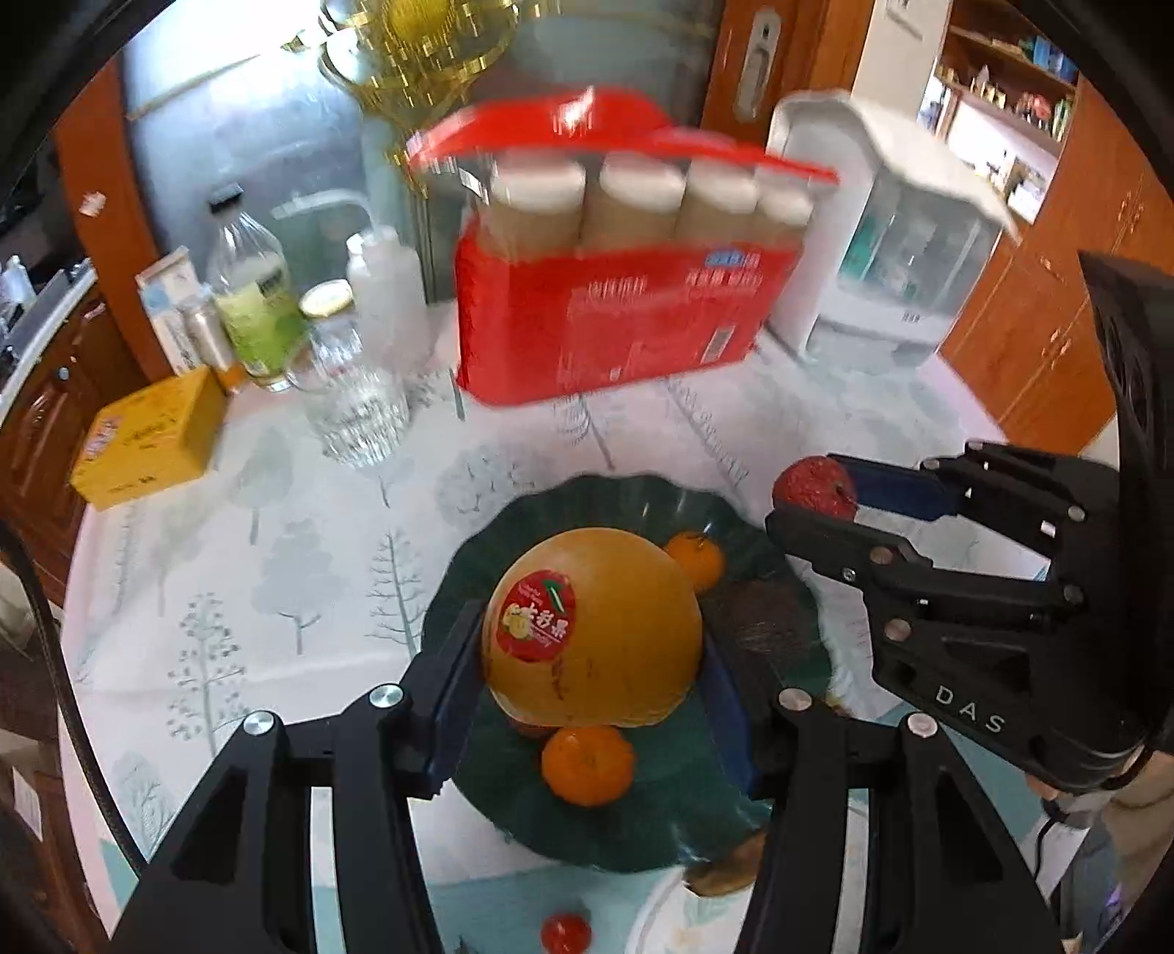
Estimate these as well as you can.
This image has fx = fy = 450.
Between the green plate and the yellow melon, the more distant from the lens is the green plate.
Width-wise, the yellow melon comes in at 50 millimetres.
The straight-line distance between the yellow melon at (x=592, y=638) and the green plate at (x=587, y=829) is 175 millimetres.
